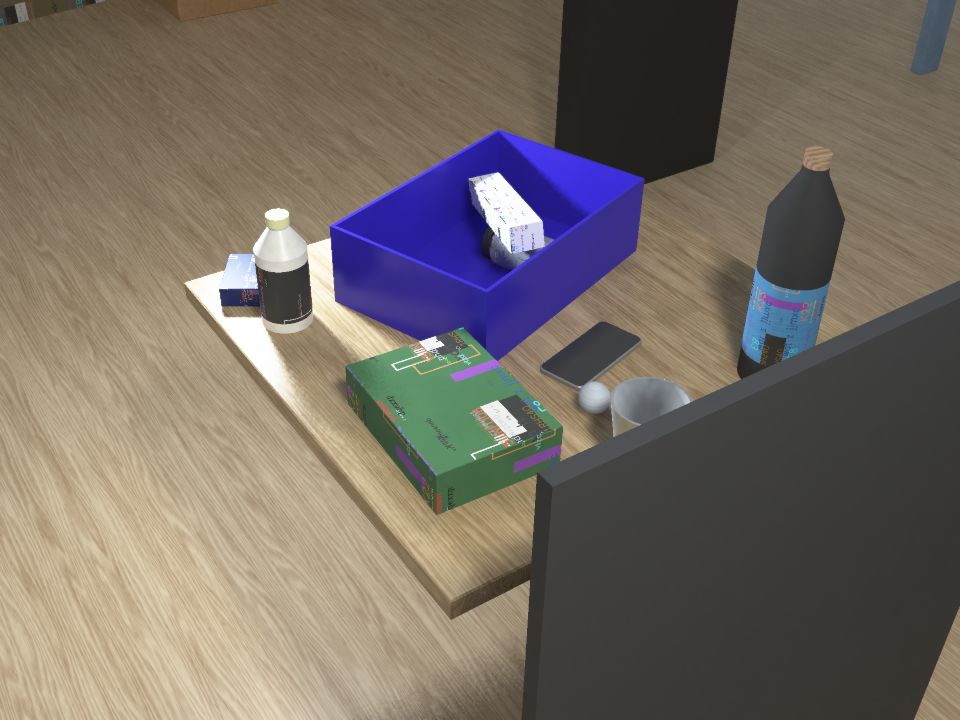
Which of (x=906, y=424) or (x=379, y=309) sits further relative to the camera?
(x=379, y=309)

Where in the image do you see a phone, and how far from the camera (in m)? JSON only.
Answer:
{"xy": [590, 355], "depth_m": 1.451}

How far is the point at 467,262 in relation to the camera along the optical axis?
5.380 feet

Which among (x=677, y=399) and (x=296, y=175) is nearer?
(x=677, y=399)

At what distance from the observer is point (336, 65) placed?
160.83 inches

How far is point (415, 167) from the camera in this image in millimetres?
3446

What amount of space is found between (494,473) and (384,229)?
19.10 inches

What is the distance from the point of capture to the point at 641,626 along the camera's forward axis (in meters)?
1.042

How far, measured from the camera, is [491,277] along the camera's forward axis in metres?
1.608

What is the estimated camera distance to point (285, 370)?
1.429 m

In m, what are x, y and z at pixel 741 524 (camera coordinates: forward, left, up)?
(1.050, -0.245, -0.154)

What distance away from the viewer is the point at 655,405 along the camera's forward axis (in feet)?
4.230

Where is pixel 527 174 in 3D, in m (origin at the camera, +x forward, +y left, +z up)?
(1.732, -0.073, 0.287)

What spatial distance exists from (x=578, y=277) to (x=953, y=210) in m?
2.156

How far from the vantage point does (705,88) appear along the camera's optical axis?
3311 mm

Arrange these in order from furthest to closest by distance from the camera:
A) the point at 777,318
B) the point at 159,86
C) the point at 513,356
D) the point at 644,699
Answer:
the point at 159,86 > the point at 513,356 > the point at 777,318 > the point at 644,699

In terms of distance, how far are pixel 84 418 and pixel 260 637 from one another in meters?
0.766

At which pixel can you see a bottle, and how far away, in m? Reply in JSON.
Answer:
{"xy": [283, 276], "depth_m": 1.441}

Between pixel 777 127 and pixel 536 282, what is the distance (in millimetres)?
2530
